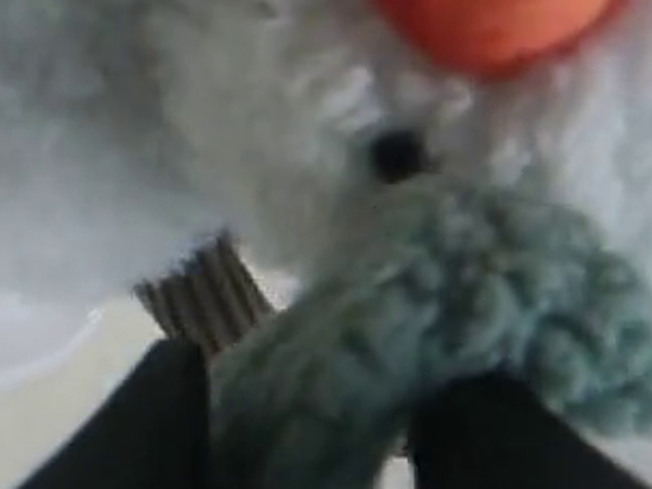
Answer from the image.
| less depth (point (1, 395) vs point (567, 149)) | point (567, 149) |
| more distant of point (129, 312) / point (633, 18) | point (129, 312) |
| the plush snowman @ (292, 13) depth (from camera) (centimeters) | 11 |
